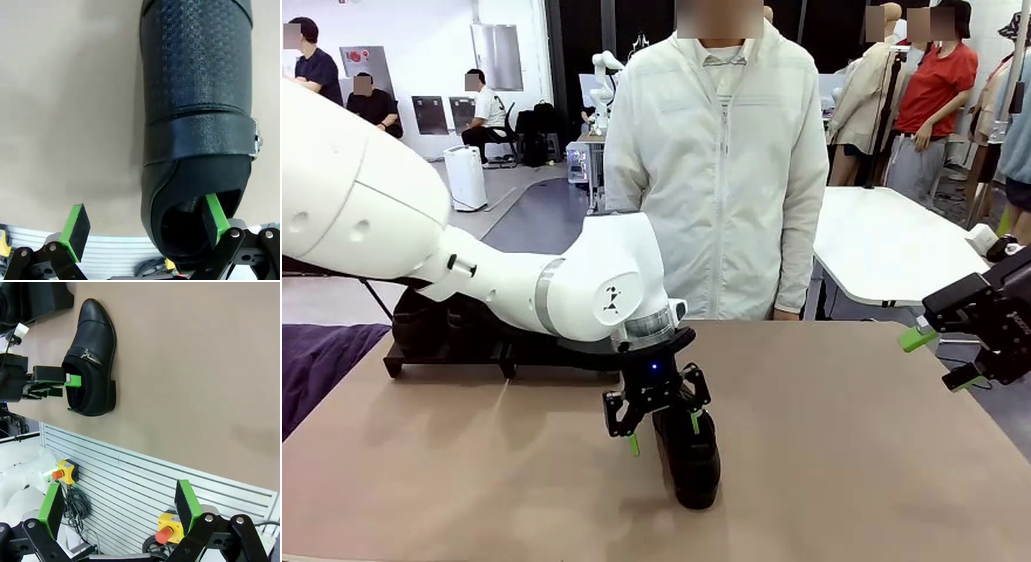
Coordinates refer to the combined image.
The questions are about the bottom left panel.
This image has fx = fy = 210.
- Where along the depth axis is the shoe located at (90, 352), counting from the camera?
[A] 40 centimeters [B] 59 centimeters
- [A] 40 centimeters
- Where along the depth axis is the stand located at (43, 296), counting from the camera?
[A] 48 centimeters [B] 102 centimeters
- [A] 48 centimeters
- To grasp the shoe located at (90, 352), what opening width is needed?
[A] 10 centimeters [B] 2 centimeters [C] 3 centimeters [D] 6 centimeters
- [A] 10 centimeters
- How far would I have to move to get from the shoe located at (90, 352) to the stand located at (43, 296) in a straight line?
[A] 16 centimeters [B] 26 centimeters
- [B] 26 centimeters
